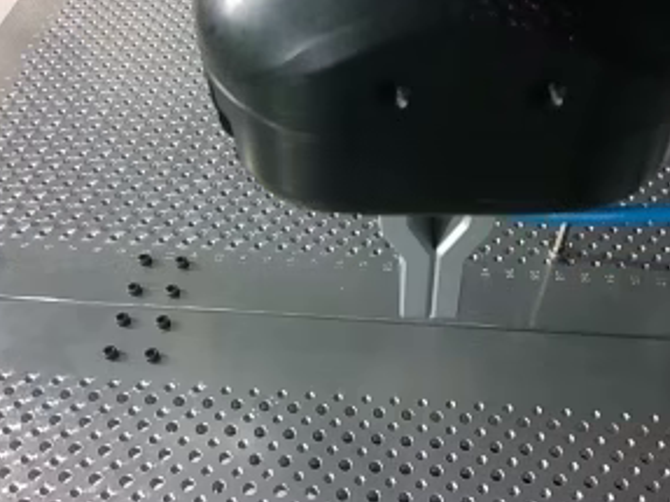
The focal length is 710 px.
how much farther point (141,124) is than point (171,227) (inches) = 4
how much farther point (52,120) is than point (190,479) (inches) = 10
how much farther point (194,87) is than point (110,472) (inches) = 11
